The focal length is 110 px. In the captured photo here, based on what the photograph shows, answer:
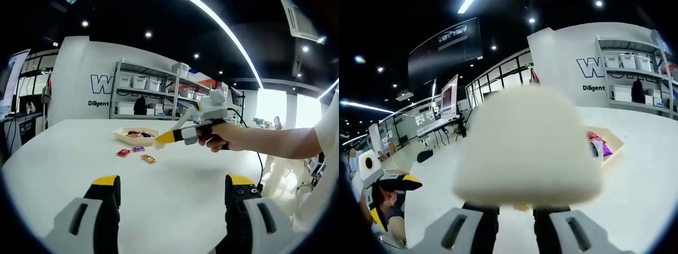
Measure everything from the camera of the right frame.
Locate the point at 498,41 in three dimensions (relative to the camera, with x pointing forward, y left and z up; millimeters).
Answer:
(2479, 485, 2750)

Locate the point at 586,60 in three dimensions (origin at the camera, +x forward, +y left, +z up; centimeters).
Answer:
(163.8, -154.1, 157.4)

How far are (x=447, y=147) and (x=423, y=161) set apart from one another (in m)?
0.146

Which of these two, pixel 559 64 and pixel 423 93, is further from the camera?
pixel 423 93

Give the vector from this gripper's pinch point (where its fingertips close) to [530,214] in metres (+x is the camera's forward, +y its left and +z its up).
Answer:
(0.009, -0.013, -0.067)

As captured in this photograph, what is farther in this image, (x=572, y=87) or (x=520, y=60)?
(x=520, y=60)

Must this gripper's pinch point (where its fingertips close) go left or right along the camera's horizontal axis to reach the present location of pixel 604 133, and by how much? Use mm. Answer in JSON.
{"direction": "right", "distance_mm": 266}

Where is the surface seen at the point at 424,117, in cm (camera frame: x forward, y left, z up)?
(445.6, 480.4, 85.1)

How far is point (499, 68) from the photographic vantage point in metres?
3.934

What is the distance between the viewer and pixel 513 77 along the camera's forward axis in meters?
3.651

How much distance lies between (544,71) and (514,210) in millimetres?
2686

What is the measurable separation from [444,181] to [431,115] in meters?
6.384

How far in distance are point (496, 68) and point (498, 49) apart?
1.114 metres

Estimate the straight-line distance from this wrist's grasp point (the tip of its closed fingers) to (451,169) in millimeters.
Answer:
271

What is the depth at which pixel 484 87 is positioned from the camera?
5.010 m

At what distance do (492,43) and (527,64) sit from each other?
1.322m

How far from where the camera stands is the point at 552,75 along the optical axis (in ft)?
7.058

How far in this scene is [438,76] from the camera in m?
0.497

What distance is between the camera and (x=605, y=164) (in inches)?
7.16

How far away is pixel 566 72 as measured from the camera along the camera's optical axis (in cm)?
196.6

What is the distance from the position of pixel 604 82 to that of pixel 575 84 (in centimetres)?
71.0

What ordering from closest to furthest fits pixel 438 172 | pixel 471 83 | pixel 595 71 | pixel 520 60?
pixel 438 172 → pixel 595 71 → pixel 520 60 → pixel 471 83

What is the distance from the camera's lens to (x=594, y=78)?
1.717m

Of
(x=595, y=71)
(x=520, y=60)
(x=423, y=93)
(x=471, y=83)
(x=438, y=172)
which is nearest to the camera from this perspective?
(x=438, y=172)

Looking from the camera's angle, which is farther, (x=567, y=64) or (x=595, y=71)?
(x=567, y=64)

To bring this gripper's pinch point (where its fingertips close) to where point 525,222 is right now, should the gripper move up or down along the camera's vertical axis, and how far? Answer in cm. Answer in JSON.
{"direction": "down", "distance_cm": 7.4}

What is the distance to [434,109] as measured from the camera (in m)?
4.845
